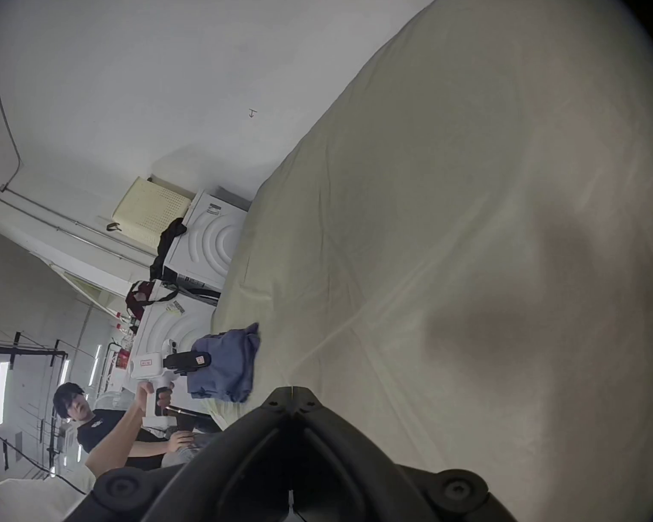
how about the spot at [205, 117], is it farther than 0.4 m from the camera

yes

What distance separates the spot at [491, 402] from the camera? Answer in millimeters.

I'd say 114 mm.

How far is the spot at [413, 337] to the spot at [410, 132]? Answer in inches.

Estimated: 10.9 in.

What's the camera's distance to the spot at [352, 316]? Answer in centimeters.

Around 26.1 cm.

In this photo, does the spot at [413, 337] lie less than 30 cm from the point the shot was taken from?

yes

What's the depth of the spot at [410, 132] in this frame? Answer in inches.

About 12.1 in.

